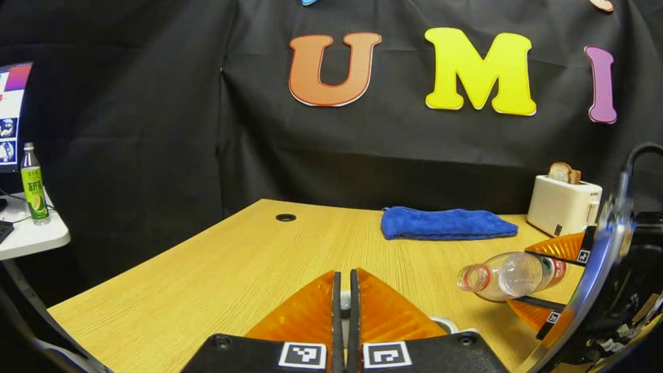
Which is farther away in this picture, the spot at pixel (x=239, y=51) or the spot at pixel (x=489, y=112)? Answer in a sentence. Checking the spot at pixel (x=239, y=51) against the spot at pixel (x=489, y=112), the farther from the camera turns out to be the spot at pixel (x=239, y=51).
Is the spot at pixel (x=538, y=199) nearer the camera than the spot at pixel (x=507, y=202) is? Yes.
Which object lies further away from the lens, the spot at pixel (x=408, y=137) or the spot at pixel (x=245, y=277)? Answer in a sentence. Of the spot at pixel (x=408, y=137) and the spot at pixel (x=245, y=277), the more distant from the viewpoint is the spot at pixel (x=408, y=137).
